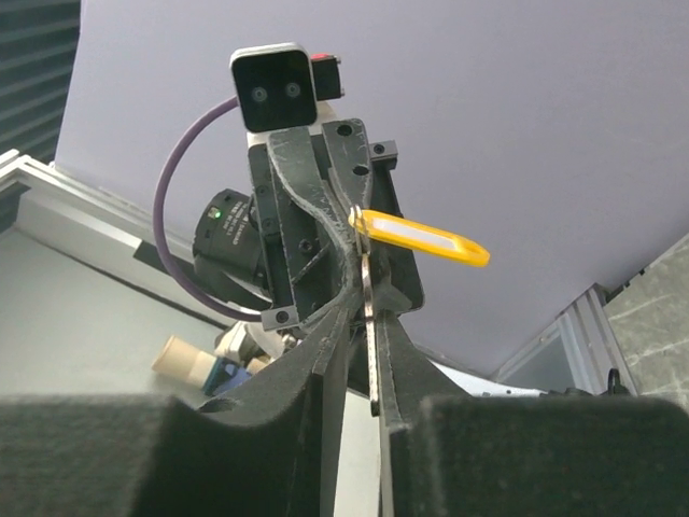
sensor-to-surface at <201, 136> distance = 71 cm
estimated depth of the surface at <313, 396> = 8 cm
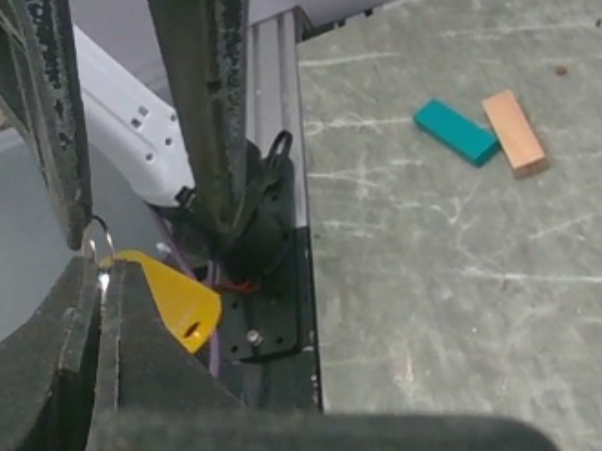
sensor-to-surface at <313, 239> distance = 71 cm
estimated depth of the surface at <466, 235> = 65 cm
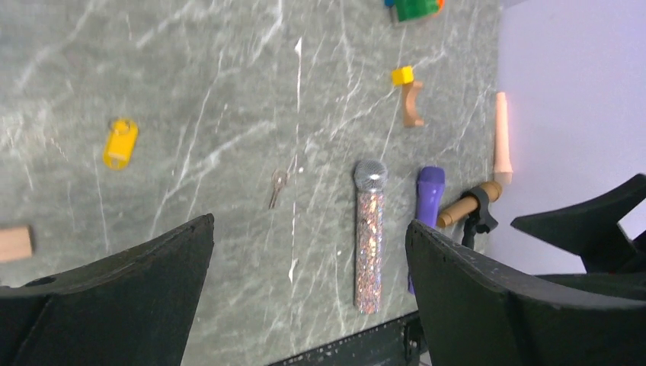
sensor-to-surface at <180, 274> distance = 11 cm
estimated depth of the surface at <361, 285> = 50 cm
